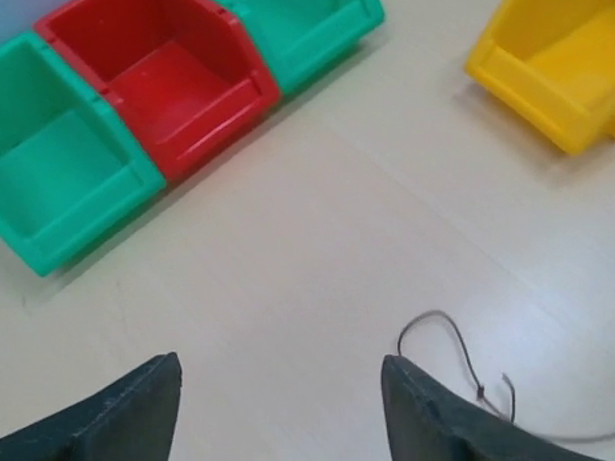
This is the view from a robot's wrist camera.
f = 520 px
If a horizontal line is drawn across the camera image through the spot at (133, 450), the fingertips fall above it.
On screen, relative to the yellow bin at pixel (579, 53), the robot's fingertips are lower.
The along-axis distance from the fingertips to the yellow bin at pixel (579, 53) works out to 35.9 centimeters.
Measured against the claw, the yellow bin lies right.
